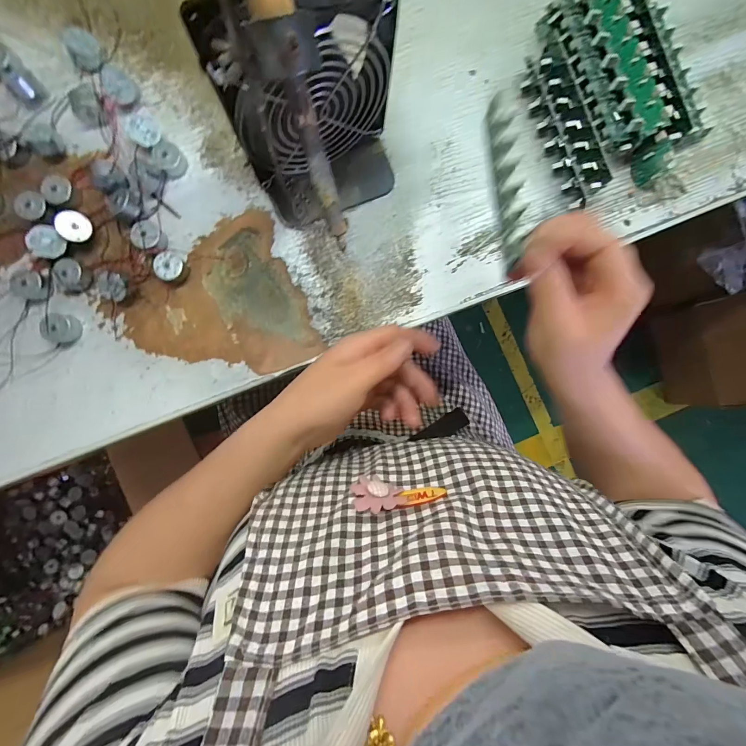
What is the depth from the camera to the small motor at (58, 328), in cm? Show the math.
Opposite edges: (39, 329), (83, 329)
Actual size parallel to the image plane ≈ 3.6 cm
Size in the image = 83 − 39 = 44 px
Focal length ≈ 350 px
Distance = focal length × actual size / size in the image = 350 × 3.6 / 44 = 28.6 cm
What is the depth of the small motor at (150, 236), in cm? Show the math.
Opposite edges: (129, 237), (166, 237)
Actual size parallel to the image plane ≈ 3.2 cm
Size in the image = 166 − 129 = 37 px
Distance = focal length × actual size / size in the image = 350 × 3.2 / 37 = 30.3 cm
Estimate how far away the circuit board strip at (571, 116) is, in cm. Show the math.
Opposite edges: (528, 57), (587, 204)
Actual size parallel to the image plane ≈ 14.2 cm
Size in the image = √((587 − 528)² + (204 − 57)²) = 158 px
Distance = focal length × actual size / size in the image = 350 × 14.2 / 158 = 31.5 cm
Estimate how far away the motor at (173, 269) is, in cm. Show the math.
Opposite edges: (152, 268), (189, 268)
Actual size parallel to the image plane ≈ 3.1 cm
Size in the image = 189 − 152 = 37 px
Distance = focal length × actual size / size in the image = 350 × 3.1 / 37 = 29.3 cm
